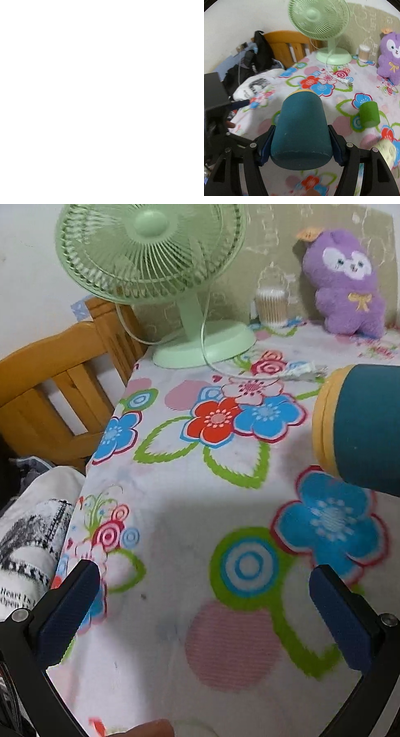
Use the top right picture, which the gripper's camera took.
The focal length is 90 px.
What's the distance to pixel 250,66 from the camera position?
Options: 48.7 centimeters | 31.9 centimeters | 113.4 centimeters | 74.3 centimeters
74.3 centimeters
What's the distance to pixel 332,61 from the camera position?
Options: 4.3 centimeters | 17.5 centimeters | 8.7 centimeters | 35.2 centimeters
35.2 centimeters
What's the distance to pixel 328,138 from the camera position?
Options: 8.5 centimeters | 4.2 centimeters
8.5 centimeters
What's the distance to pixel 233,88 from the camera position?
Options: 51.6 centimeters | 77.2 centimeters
77.2 centimeters
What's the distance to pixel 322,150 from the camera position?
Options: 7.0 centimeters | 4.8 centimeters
7.0 centimeters
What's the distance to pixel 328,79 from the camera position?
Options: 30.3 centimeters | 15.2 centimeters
30.3 centimeters
